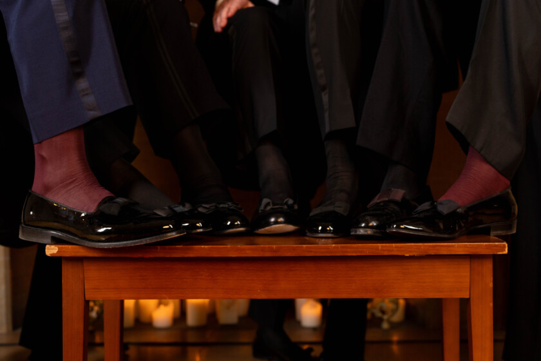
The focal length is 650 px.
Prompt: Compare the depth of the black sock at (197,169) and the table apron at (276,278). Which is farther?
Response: The black sock.

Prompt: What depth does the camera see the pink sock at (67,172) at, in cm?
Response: 108.2 cm.

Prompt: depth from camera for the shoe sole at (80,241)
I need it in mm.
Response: 1043 mm.

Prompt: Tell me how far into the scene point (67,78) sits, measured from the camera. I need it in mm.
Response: 1040 mm.

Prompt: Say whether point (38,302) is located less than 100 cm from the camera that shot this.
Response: No.

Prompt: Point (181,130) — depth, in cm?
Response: 132.5 cm.

